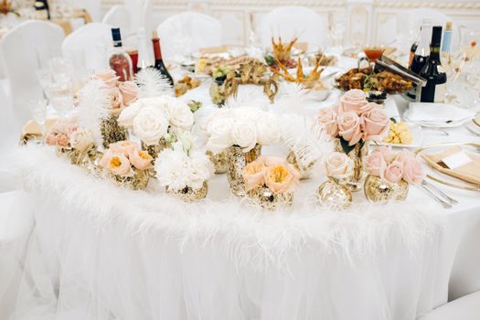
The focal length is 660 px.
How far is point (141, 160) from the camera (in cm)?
196.9
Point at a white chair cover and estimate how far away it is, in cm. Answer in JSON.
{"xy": [294, 26], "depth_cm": 406.7}
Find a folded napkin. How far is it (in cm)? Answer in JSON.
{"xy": [436, 112], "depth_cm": 241.6}
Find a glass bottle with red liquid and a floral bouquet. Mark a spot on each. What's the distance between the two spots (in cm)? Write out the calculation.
Glass bottle with red liquid: pixel (120, 58), depth ≈ 265.4 cm
Floral bouquet: pixel (355, 126), depth ≈ 188.9 cm
Offset in the image plane ≈ 86.6 cm
Depth offset = 265.4 - 188.9 = 76.5 cm
Straight-line distance = √(offset in the image plane² + depth offset²) = √(86.6² + 76.5²) = 115.6 cm
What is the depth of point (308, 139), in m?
1.912
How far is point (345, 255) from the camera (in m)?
1.838
